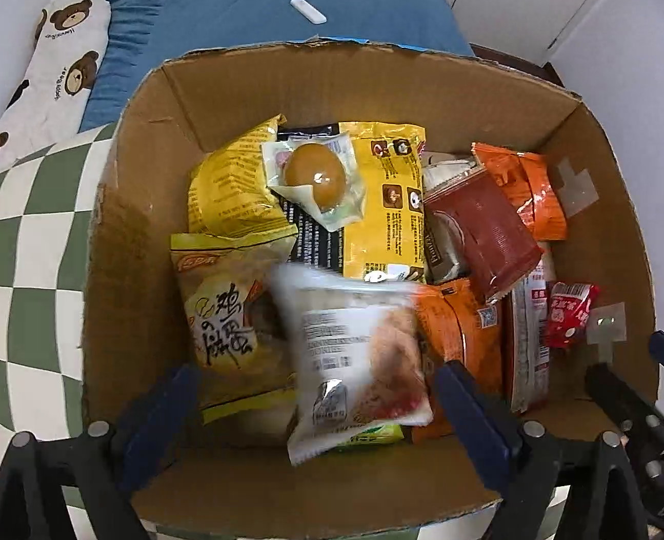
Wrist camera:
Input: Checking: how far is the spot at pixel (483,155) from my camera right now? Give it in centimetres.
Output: 23.0 cm
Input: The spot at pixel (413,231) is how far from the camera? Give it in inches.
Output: 7.7 in
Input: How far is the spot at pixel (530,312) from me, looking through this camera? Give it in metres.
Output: 0.203 m
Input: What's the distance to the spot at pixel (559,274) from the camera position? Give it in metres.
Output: 0.236 m
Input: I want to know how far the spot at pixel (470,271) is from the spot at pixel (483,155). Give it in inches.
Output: 4.2 in
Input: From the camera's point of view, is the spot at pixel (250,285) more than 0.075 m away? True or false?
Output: true
